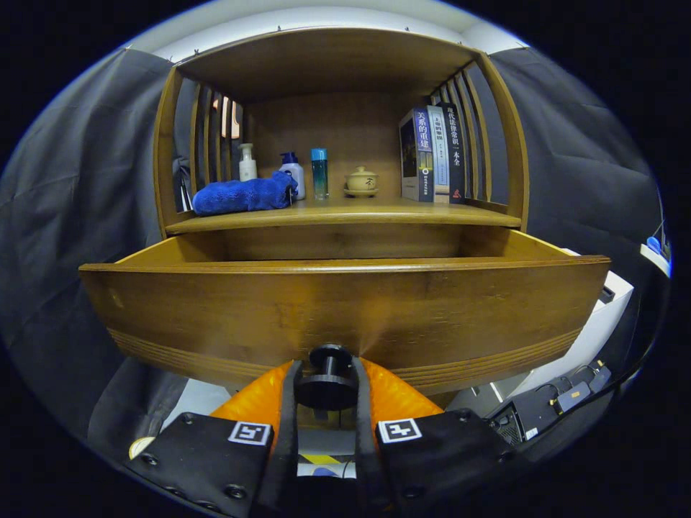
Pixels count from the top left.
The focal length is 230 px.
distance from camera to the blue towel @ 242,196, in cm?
34.7 centimeters
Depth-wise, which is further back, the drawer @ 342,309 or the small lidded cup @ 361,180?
the small lidded cup
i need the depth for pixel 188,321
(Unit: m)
0.139 meters
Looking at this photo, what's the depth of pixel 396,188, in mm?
595 millimeters
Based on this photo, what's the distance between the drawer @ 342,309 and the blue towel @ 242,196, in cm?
31.1 centimeters
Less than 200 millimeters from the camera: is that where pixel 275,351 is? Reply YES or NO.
YES
